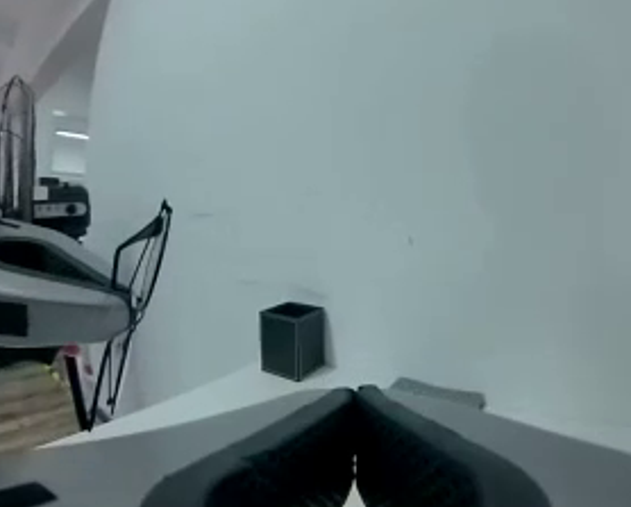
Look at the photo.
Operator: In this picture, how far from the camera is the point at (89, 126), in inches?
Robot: 57.6
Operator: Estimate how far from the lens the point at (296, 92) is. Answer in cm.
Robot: 69.8
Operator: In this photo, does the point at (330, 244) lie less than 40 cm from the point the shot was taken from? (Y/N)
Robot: N
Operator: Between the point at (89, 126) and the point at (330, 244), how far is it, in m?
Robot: 1.499
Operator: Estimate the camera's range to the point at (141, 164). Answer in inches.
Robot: 44.4
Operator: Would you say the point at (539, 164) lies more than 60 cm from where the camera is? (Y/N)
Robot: N
